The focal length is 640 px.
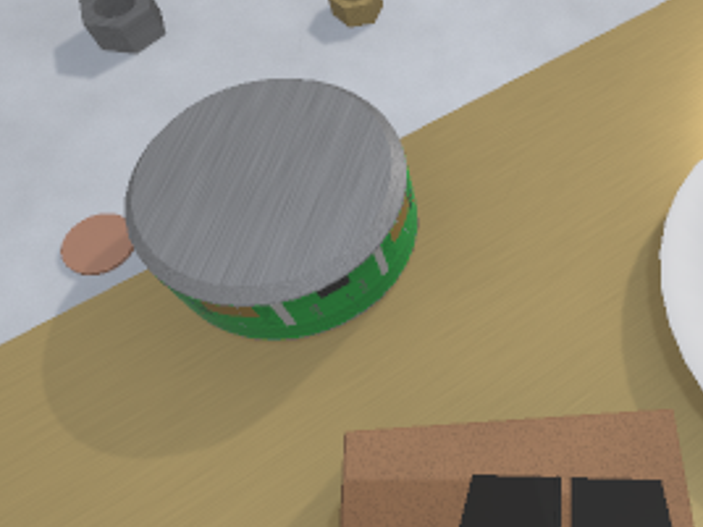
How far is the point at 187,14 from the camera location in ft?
1.01

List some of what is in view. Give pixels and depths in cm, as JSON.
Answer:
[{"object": "can", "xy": [274, 208], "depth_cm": 20.3}, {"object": "box", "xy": [426, 504], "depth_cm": 16.5}, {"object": "coin", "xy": [98, 245], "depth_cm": 25.4}]

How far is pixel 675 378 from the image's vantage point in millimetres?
182

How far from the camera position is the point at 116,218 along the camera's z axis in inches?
10.18

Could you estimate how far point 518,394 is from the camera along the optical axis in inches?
7.59

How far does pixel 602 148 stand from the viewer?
0.753 ft

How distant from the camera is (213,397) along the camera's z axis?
0.22 metres

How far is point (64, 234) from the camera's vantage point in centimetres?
26.2

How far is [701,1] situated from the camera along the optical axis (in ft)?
0.84
